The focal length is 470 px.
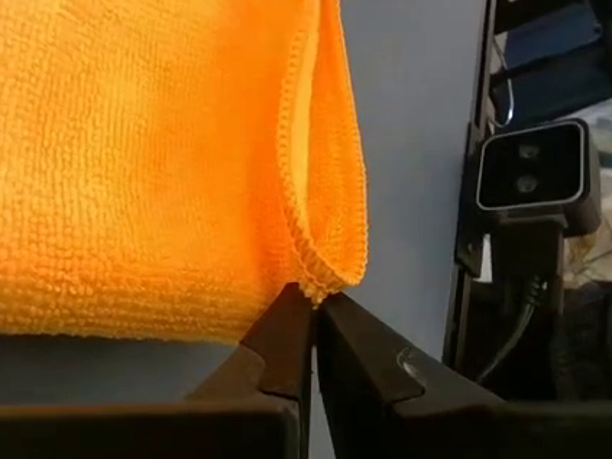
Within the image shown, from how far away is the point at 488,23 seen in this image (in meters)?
0.33

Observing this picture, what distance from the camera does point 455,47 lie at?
0.28 meters

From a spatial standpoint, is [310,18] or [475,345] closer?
[310,18]

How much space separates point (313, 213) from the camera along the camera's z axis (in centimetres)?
11.8

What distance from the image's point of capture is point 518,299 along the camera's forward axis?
0.690 feet

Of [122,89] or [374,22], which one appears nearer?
[122,89]

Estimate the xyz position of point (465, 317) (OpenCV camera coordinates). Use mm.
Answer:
(73, 41, 222)

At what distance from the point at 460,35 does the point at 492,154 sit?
96mm

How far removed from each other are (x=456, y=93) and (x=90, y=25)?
0.698ft

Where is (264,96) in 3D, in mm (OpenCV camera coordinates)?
(-12, -37, 129)

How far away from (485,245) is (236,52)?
15.5 centimetres

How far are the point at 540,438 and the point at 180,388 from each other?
3.60 inches

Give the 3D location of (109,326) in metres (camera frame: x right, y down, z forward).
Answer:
(-0.039, 0.019, 0.090)

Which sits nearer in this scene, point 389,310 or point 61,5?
point 61,5

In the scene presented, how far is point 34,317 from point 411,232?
6.10 inches

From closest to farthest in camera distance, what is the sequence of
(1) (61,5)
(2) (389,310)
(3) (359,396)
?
(3) (359,396)
(1) (61,5)
(2) (389,310)

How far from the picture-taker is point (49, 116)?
0.09 m

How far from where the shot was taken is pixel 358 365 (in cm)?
7.0

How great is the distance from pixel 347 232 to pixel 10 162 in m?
0.07

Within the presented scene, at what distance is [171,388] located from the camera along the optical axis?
0.358 ft

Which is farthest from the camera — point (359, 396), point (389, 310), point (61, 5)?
point (389, 310)

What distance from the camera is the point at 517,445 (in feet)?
0.12

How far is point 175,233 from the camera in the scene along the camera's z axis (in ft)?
0.34
